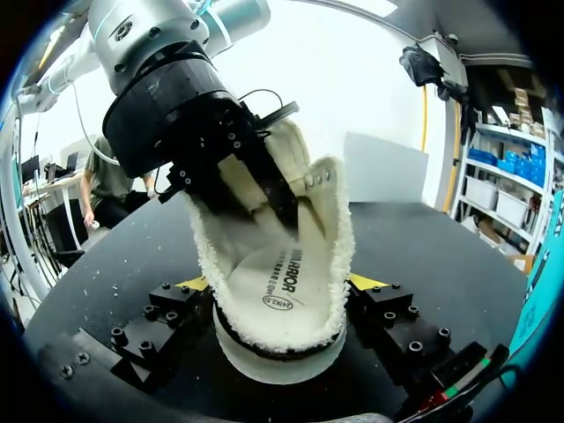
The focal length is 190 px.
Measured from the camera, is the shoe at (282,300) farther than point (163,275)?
no
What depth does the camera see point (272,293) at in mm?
101 millimetres
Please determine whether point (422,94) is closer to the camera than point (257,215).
no
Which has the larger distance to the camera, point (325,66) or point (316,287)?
point (325,66)
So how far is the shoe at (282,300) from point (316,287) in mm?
23 millimetres
